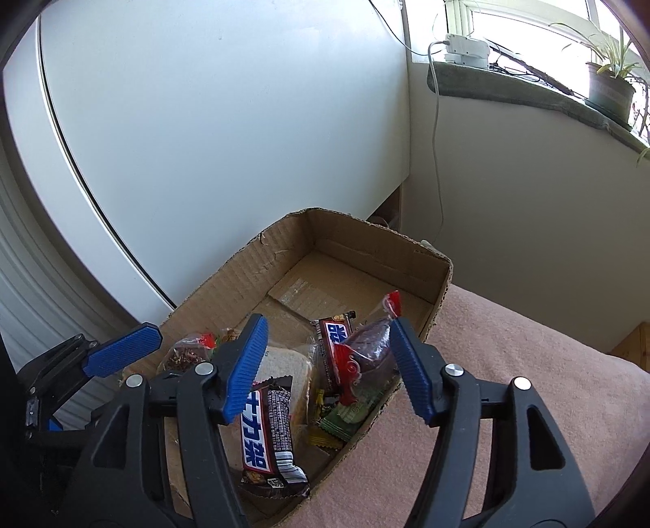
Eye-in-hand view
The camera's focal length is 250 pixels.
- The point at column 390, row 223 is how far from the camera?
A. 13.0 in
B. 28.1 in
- B
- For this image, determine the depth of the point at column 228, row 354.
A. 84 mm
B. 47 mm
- A
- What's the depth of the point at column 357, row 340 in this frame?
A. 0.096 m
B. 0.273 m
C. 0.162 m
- C
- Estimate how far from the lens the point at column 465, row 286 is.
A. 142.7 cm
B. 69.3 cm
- B
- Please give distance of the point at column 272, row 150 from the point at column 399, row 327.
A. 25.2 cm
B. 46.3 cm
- A
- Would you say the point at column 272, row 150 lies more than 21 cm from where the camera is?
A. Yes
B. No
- A
